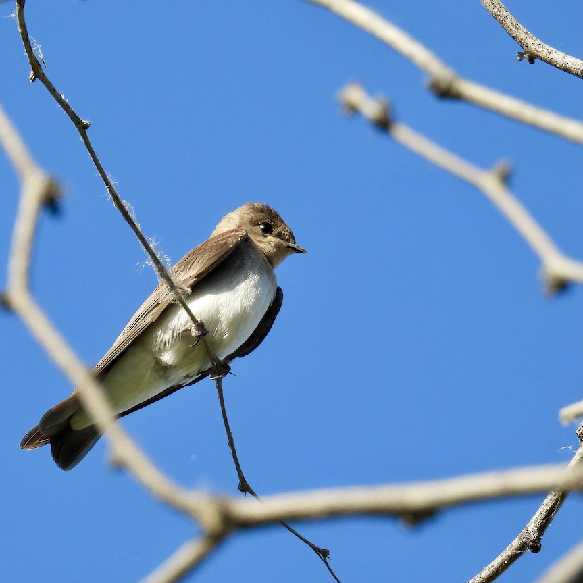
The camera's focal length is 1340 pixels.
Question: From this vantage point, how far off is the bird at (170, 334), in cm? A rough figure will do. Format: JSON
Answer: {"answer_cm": 45}

